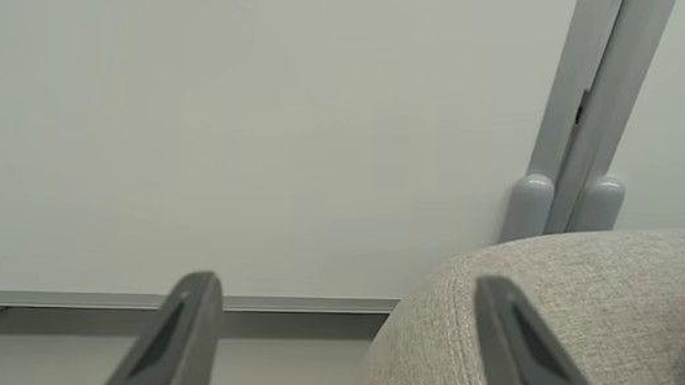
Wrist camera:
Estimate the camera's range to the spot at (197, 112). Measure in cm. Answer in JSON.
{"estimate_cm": 54.0}
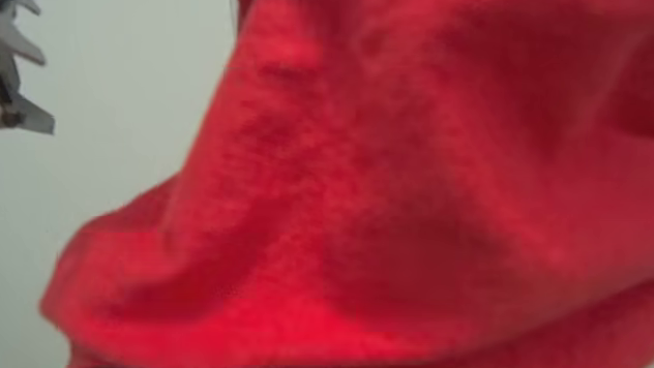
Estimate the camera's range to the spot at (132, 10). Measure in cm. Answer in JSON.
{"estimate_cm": 53.1}
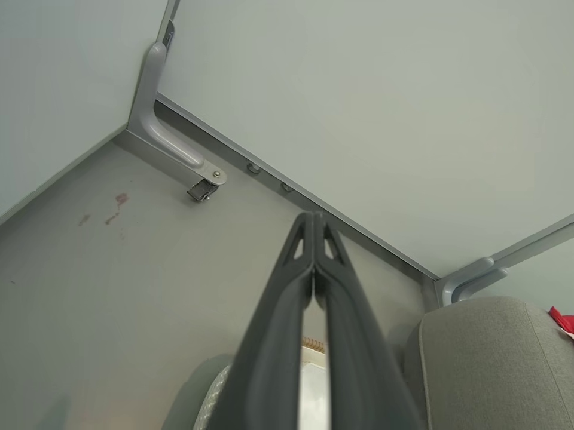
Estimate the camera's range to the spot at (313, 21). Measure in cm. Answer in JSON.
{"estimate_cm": 48.5}
